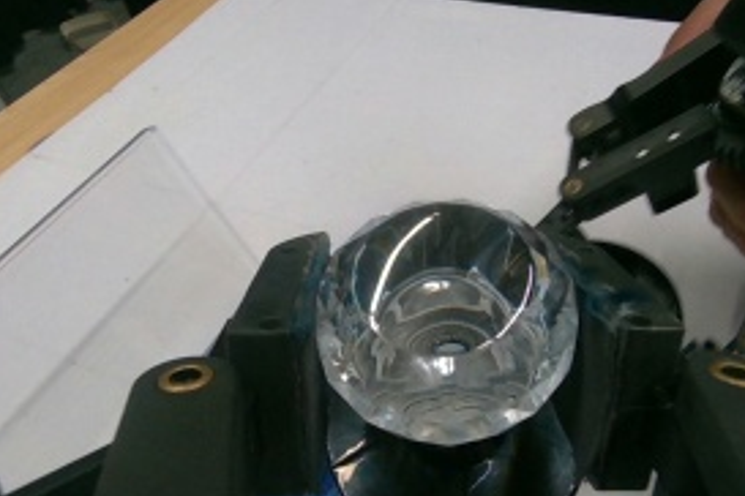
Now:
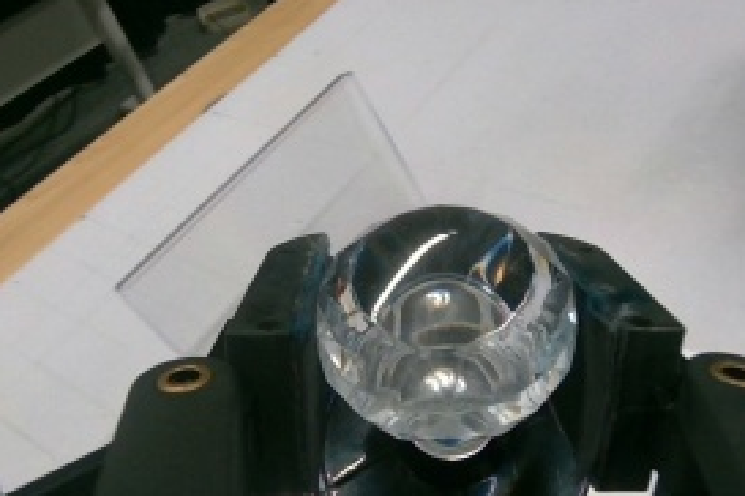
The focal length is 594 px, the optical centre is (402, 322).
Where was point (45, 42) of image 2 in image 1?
out of view
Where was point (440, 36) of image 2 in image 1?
[288, 73]
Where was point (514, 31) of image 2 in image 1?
[362, 68]
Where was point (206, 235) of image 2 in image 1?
out of view
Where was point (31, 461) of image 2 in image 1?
out of view
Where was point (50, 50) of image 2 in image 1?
out of view
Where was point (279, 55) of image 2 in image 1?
[114, 91]
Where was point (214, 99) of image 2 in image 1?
[40, 139]
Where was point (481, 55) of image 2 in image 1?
[329, 93]
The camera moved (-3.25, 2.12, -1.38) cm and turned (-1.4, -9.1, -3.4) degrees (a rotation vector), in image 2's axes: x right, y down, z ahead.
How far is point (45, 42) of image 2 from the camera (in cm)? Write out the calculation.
Same point in image 1: out of view, so can't triangulate
Depth ≈ 151.5 cm
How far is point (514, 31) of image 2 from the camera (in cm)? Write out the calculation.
Same point in image 1: (362, 68)
Lens distortion: small
With the camera's turn undone = (362, 68) rotated by (1.4, 9.1, 3.4) degrees = (472, 50)
Parallax in x = 472 - 514 = -42 px
Pixels from centre = 472 - 402 = 70 px
Depth = (focal length · move right - pixels from centre · move ahead) / parallax = (594 · (-3.25) - 70 · (-1.38)) / (-42) = (-1930.5 - (-96.6)) / (-42) = -1833.9 / (-42) = 43.7 cm
